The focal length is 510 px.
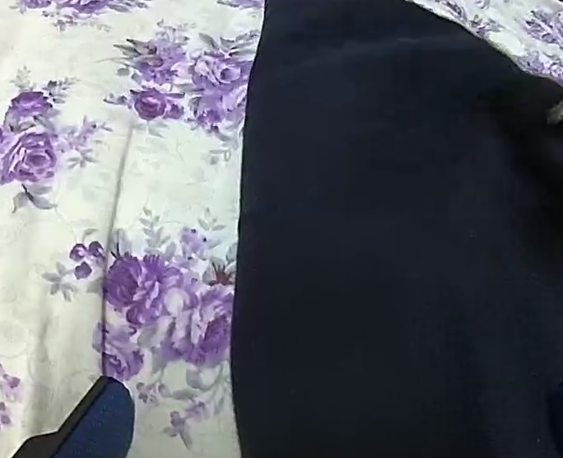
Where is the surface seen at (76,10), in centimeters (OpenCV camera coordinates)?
(-9.4, -9.7, 20.0)

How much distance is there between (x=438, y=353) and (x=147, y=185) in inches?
3.80

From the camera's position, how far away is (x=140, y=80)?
7.18 inches

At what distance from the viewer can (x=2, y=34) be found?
0.176 m

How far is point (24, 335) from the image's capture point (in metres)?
0.110

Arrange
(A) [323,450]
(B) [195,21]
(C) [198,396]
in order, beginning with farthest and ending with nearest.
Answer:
(B) [195,21] > (C) [198,396] > (A) [323,450]

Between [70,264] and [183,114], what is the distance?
73mm

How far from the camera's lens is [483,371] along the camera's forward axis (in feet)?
0.333

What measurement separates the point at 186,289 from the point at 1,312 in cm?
5.0

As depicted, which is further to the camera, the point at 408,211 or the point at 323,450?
the point at 408,211

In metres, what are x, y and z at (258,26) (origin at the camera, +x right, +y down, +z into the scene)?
(-0.013, -0.097, 0.231)

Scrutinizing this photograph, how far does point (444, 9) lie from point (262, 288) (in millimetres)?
300

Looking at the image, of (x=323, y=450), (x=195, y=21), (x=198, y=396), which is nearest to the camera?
(x=323, y=450)

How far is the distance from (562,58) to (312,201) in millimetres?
347

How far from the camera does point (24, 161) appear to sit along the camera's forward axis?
14.2cm

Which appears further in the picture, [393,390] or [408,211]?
[408,211]

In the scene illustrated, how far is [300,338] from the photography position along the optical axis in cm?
10.5

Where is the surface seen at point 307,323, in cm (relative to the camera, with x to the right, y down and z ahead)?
(0.5, 2.0, 10.6)

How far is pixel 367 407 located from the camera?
9.6 centimetres

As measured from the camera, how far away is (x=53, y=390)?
4.06 inches

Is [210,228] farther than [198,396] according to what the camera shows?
Yes

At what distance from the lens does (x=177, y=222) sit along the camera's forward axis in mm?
144

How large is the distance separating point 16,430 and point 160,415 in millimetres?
34
